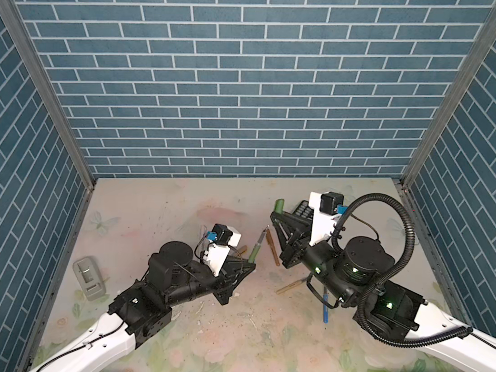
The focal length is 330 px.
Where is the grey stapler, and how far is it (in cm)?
(87, 270), 96.9 cm
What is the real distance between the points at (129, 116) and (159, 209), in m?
0.320
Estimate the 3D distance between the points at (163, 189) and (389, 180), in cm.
84.7
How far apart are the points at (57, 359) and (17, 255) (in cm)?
51.8
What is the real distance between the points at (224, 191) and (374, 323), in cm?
80.8
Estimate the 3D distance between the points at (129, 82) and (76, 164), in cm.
39.5
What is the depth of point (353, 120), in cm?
108.2
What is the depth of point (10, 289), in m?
0.827
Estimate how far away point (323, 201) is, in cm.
53.8
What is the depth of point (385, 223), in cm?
110.1
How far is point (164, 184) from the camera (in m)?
1.233
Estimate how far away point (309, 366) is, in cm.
83.1
